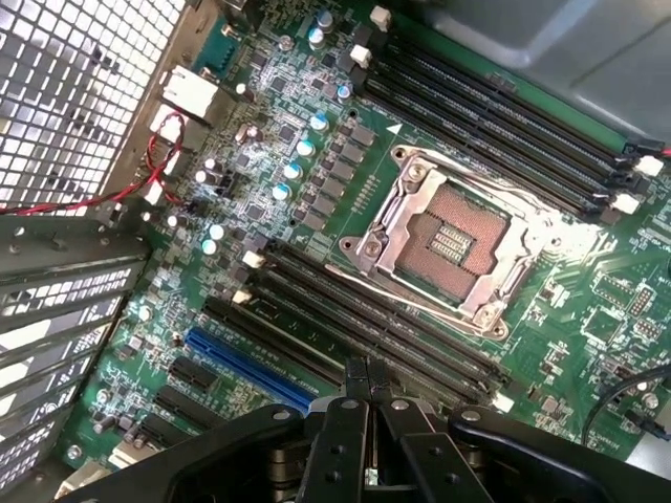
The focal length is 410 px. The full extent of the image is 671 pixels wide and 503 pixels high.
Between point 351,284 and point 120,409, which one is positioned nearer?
point 351,284

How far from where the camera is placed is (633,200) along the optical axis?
0.193m

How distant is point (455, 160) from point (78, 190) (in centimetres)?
18.3

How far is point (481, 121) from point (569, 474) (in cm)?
17.7

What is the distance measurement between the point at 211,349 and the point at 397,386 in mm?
103

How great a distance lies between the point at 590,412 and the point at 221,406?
198 millimetres

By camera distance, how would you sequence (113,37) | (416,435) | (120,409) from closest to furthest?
(416,435) < (113,37) < (120,409)

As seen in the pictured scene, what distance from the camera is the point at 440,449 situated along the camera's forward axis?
0.281 ft

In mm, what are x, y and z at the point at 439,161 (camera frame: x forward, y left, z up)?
(212, -54, 49)

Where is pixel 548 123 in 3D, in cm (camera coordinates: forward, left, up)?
(20.6, -10.8, 6.7)

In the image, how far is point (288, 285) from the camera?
0.747ft

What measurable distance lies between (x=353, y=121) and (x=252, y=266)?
0.307ft

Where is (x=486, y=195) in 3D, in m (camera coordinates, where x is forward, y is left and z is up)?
(0.215, -0.080, 0.032)

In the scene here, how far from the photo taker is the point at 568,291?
21.6 cm

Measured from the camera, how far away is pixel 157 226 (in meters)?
0.234

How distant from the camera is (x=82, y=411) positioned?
248 mm

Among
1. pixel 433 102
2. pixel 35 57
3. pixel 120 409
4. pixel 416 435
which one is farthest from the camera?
pixel 120 409

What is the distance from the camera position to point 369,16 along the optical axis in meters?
0.214

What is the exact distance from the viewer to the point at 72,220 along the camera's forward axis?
19.2 cm

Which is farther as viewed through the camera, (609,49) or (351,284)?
(351,284)

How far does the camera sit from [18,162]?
14.7cm

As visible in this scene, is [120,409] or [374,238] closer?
[374,238]

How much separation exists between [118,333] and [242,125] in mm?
142
